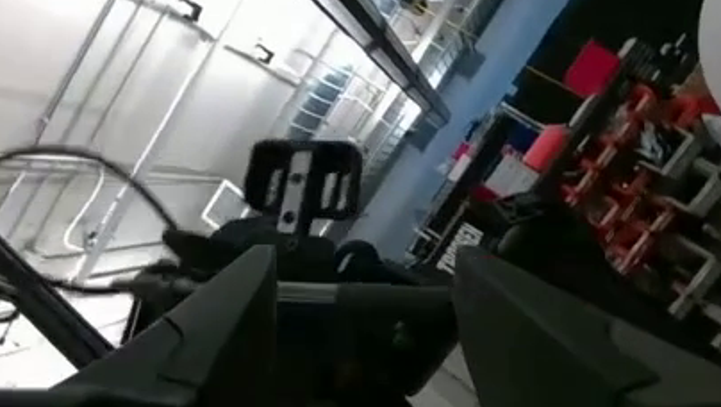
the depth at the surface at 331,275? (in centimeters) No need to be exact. 23
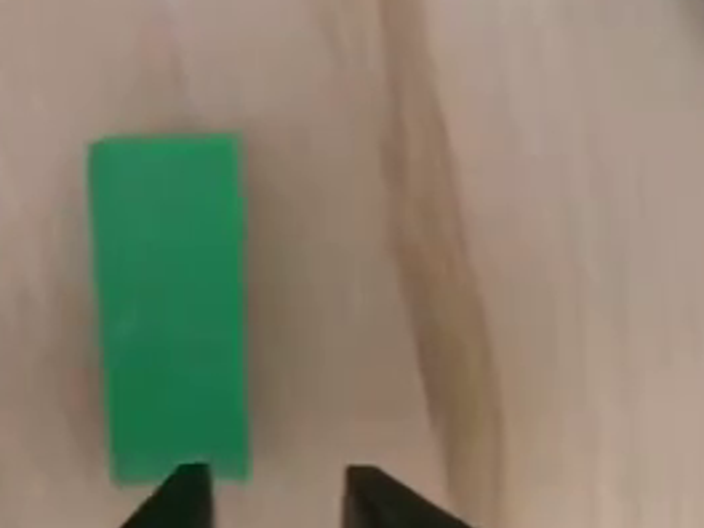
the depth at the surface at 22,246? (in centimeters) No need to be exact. 11
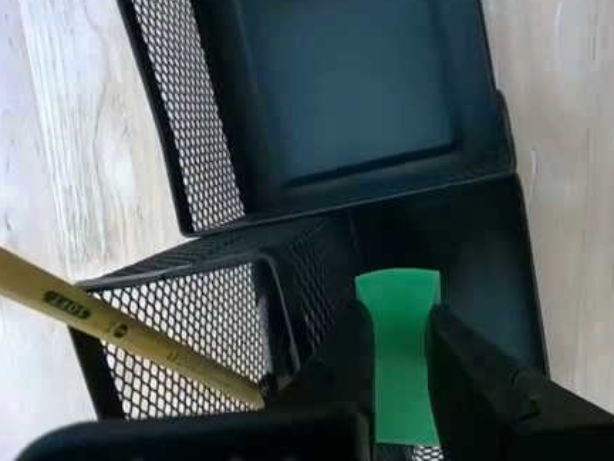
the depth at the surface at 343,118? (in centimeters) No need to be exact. 18
